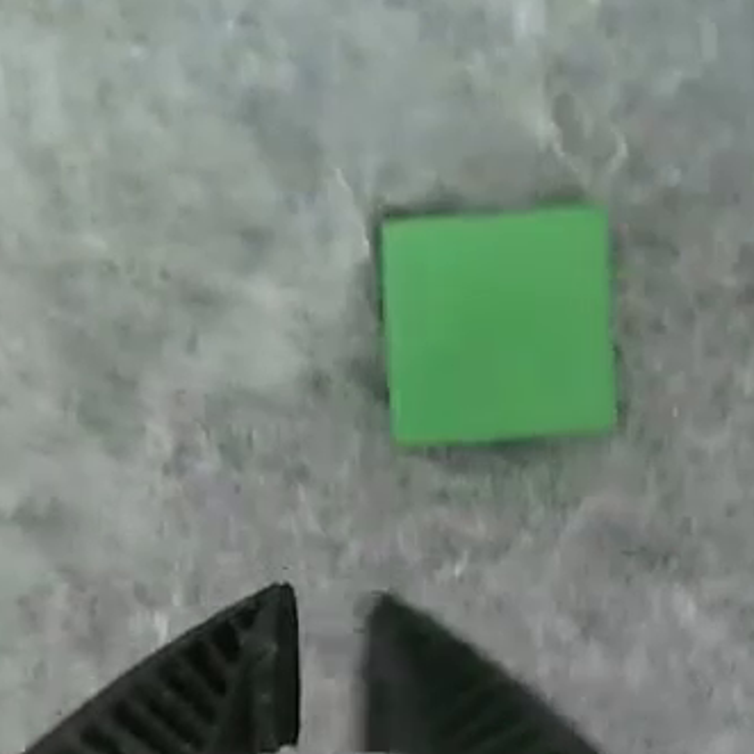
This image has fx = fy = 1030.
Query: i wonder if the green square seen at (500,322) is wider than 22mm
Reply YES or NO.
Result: YES
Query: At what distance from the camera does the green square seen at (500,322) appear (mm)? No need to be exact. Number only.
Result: 163
